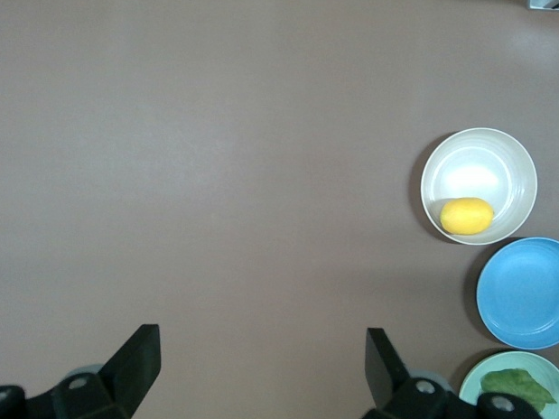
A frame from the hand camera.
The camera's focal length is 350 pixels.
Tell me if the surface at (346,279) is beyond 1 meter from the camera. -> No.
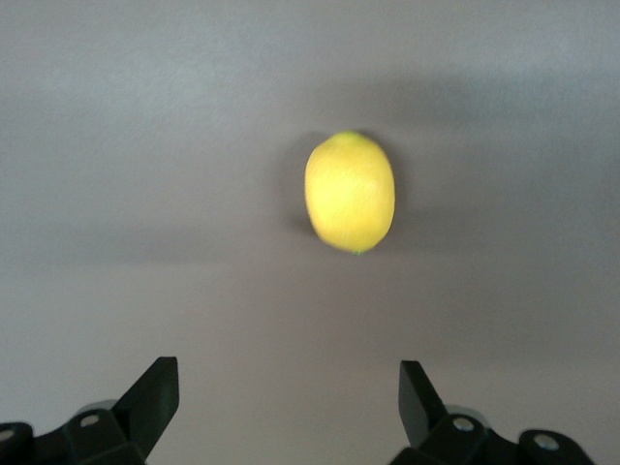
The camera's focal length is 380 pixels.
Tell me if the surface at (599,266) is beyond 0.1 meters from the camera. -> Yes.
